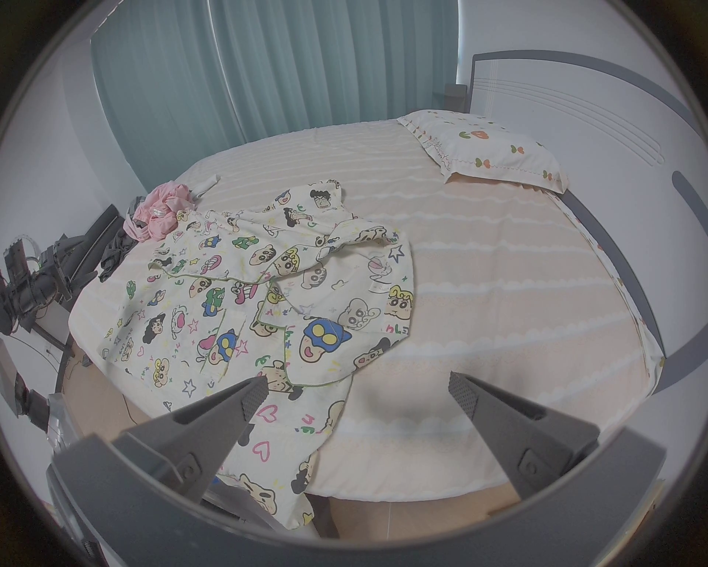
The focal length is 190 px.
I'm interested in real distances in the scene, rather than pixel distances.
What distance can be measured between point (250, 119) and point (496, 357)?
1902mm

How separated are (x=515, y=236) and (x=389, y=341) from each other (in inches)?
11.83

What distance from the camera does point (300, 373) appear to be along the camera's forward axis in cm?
16.9

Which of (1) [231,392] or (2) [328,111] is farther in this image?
(2) [328,111]

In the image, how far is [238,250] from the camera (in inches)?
11.97

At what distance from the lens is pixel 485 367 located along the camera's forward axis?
16.7 cm

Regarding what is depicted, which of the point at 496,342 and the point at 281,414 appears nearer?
the point at 281,414

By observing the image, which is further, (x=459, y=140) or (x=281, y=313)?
(x=459, y=140)

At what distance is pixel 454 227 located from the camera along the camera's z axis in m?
0.29

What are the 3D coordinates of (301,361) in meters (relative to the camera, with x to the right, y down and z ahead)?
(-0.051, 0.075, 0.174)

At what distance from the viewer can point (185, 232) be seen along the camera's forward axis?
0.39m

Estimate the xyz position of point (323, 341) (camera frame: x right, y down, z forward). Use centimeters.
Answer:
(-2.9, 5.5, 17.5)

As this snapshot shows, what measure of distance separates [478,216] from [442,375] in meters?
0.30

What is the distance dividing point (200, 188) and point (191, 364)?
0.70 meters

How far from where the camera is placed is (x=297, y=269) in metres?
0.26

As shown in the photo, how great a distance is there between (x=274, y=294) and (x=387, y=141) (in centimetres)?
68.2

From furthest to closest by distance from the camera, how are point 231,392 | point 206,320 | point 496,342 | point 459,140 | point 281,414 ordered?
point 459,140
point 206,320
point 496,342
point 281,414
point 231,392

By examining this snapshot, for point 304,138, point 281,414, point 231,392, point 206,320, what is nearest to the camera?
point 231,392

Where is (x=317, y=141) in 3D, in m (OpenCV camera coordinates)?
(-0.160, -0.626, 0.714)

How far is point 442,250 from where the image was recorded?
0.27 metres

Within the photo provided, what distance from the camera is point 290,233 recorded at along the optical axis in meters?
0.30

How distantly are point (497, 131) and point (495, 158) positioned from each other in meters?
0.13

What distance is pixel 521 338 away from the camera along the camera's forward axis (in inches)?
6.90
